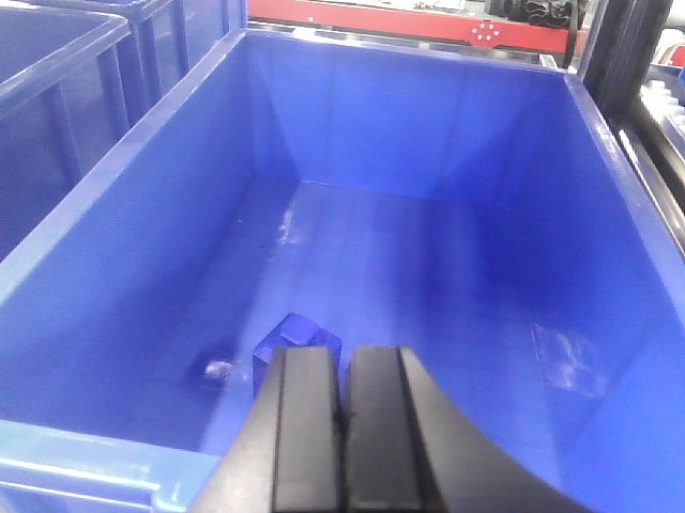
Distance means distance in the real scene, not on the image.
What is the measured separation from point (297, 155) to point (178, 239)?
0.232m

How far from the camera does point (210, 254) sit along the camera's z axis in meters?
0.513

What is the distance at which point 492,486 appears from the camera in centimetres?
7.0

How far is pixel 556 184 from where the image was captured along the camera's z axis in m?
0.490

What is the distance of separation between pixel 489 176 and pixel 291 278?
26.5 cm

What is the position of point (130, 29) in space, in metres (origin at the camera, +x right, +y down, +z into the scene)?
(-0.232, -0.228, 0.583)

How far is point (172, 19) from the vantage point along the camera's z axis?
68.7 centimetres

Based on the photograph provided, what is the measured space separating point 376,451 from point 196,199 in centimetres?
40.7

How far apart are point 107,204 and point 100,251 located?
1.13 inches

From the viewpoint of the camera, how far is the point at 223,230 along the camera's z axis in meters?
0.543

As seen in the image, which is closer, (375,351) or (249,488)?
(249,488)

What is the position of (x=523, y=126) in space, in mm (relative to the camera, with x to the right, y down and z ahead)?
(195, -119, 571)

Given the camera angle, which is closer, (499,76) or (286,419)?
(286,419)

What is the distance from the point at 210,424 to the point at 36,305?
15.8 centimetres

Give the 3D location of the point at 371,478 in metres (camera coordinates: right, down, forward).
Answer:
(0.004, 0.034, 0.076)

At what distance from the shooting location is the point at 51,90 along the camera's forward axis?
453 millimetres

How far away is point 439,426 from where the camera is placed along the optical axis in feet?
0.276

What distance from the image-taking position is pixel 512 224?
1.977 ft

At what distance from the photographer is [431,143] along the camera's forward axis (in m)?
0.597

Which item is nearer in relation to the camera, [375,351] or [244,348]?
[375,351]

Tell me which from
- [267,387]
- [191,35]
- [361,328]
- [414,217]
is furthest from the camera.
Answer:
[191,35]

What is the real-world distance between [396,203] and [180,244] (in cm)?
27.5

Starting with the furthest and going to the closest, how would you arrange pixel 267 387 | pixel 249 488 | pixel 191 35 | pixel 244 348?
pixel 191 35, pixel 244 348, pixel 267 387, pixel 249 488
